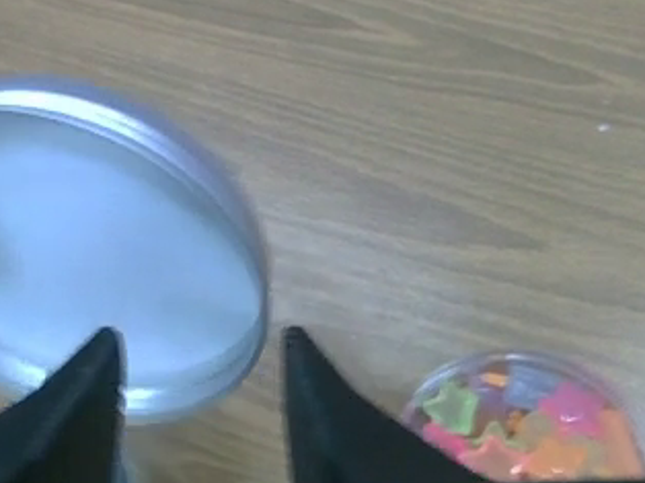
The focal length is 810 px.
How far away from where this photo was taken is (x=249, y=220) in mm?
142

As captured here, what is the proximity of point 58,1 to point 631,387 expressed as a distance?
331 millimetres

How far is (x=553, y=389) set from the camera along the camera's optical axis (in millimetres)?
291

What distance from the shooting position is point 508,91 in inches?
13.65

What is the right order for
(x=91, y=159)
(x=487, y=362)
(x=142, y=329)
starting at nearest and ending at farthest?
(x=91, y=159)
(x=142, y=329)
(x=487, y=362)

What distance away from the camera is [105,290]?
162 millimetres

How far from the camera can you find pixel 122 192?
144 millimetres

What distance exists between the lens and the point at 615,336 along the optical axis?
0.312 meters

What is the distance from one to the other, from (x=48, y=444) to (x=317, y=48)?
307mm

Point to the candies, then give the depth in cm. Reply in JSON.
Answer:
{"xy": [530, 430], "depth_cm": 28.2}

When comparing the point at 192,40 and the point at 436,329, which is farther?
the point at 192,40

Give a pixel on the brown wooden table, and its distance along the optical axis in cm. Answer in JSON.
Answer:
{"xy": [555, 50], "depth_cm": 34.6}

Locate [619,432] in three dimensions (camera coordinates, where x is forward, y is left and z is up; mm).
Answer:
(278, -97, -63)

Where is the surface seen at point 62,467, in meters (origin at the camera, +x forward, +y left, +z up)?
(0.095, 0.032, -0.027)

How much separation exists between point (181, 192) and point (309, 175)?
0.221 metres

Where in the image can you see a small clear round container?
[473, 364]

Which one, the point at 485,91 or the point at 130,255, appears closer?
the point at 130,255

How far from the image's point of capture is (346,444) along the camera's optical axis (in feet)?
0.298

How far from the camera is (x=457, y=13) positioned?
0.361 m

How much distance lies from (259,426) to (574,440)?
123 millimetres
